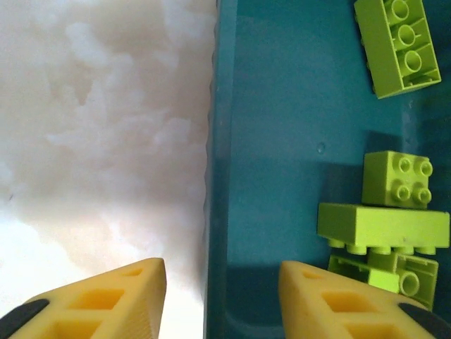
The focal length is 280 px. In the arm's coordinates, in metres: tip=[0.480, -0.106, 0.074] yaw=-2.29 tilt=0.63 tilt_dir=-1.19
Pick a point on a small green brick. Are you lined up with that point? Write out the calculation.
Small green brick: at (395, 176)
Going straight down, the gripper lands at: (223, 273)
Offset right in the picture ≈ 0.114 m
Offset up in the picture ≈ 0.038 m
Picture right, in the arm's axes = (cos(yaw), sin(yaw)) = (cos(-2.29), sin(-2.29)) = (-0.659, -0.752)
Picture up, in the arm's axes = (-sin(yaw), cos(yaw)) = (0.752, -0.659)
Move = offset right × picture right + offset up × picture up = 0.114 × (-0.659, -0.752) + 0.038 × (0.752, -0.659) = (-0.047, -0.111) m
Goal = tip + move = (0.480, -0.106) + (-0.047, -0.111) = (0.433, -0.217) m
Distance to move = √((-0.047)² + (-0.111)²) = 0.121 m
Lined up (within 0.02 m)? 0.121 ≥ 0.02, so no
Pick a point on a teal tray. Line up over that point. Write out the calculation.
Teal tray: at (298, 116)
Going straight down, the gripper lands at: (223, 273)
Offset right in the picture ≈ 0.063 m
Offset up in the picture ≈ 0.075 m
Picture right, in the arm's axes = (cos(yaw), sin(yaw)) = (cos(-2.29), sin(-2.29)) = (-0.659, -0.752)
Picture up, in the arm's axes = (-sin(yaw), cos(yaw)) = (0.752, -0.659)
Move = offset right × picture right + offset up × picture up = 0.063 × (-0.659, -0.752) + 0.075 × (0.752, -0.659) = (0.015, -0.097) m
Goal = tip + move = (0.480, -0.106) + (0.015, -0.097) = (0.495, -0.203) m
Distance to move = √(0.015² + (-0.097)²) = 0.098 m
Lined up to begin with (within 0.02 m)? 0.098 ≥ 0.02, so no
